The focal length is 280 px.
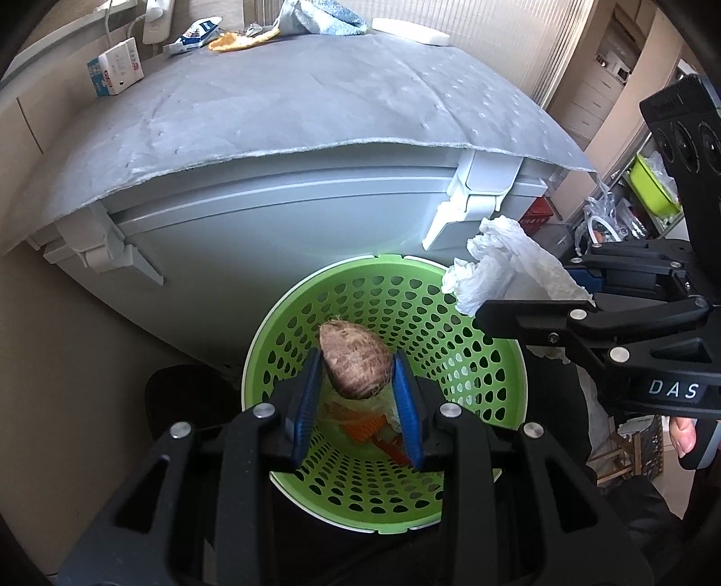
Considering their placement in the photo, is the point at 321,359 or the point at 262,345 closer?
the point at 321,359

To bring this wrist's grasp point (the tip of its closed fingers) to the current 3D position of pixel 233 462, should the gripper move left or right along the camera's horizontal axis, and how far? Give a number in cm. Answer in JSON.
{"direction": "left", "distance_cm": 3.0}

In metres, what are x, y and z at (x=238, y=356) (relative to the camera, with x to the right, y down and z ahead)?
(-0.230, 0.122, 0.499)

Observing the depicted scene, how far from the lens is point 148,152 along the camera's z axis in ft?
0.353

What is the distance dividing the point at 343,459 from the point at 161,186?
398mm

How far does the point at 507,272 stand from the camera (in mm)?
111

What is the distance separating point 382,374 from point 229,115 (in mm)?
155

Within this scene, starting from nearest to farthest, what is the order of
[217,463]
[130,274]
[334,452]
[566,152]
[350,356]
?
[217,463], [350,356], [566,152], [130,274], [334,452]

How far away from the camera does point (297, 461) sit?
2.55 inches

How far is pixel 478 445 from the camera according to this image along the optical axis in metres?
0.061

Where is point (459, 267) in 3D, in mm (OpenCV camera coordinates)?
(49, -12, 125)

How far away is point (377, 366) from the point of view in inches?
4.17

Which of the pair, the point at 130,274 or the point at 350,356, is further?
the point at 130,274

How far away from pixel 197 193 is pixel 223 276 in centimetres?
11.2

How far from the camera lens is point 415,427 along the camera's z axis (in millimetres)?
73

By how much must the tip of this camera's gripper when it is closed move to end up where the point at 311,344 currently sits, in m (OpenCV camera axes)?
(-0.058, 0.030, 0.219)

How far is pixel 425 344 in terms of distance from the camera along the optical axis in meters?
0.398

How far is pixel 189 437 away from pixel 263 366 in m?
0.191

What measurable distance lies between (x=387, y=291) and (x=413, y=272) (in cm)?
4.9

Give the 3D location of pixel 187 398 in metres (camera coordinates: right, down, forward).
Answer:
(-0.219, 0.136, 0.294)

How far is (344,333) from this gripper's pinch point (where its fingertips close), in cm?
2.4

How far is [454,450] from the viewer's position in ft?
0.206

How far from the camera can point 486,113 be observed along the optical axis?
0.150 m

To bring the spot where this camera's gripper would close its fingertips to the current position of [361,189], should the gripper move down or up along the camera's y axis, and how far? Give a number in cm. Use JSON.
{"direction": "up", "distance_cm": 11.0}

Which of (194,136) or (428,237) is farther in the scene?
(428,237)

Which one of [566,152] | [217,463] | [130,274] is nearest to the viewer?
[217,463]

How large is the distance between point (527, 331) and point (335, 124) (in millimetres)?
130
